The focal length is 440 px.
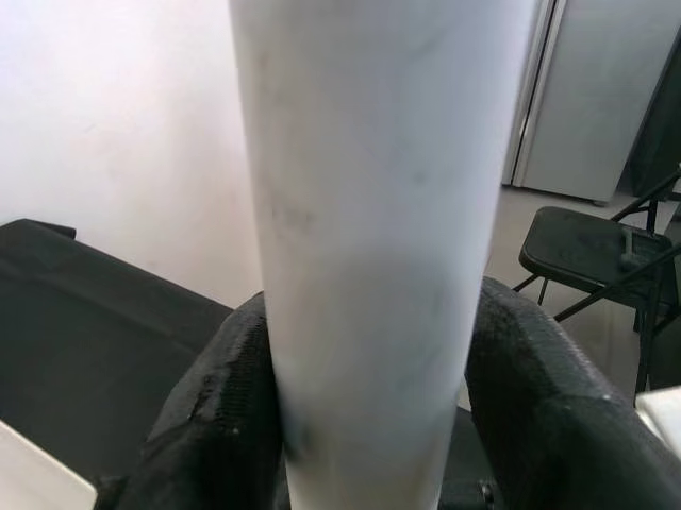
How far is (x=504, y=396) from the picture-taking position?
66 millimetres

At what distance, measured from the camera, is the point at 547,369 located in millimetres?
61

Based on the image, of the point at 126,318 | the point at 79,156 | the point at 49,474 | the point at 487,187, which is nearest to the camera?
the point at 487,187

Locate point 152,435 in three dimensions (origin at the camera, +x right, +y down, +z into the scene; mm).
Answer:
(-26, 25, 61)

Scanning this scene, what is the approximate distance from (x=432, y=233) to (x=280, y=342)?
2.9 centimetres

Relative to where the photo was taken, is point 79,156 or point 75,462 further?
point 79,156

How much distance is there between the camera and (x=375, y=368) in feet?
0.201

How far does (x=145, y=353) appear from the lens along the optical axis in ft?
1.511

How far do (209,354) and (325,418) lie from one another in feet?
0.069

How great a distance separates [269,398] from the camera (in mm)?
68

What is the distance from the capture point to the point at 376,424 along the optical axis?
0.218ft

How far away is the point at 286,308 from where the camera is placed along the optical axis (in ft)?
0.204

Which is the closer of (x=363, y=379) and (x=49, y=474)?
(x=363, y=379)

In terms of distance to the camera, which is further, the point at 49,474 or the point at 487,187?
the point at 49,474

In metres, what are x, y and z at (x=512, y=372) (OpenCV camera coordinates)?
(0.025, 0.018, 0.065)

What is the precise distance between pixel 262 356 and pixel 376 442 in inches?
0.89

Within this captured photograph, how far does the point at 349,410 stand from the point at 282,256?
0.084ft

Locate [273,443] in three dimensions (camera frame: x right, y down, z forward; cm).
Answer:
(-1.1, 3.0, 6.9)

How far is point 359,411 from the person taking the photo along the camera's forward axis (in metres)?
0.065

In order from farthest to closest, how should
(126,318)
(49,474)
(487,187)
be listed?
(126,318), (49,474), (487,187)

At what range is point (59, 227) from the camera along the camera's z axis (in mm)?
699
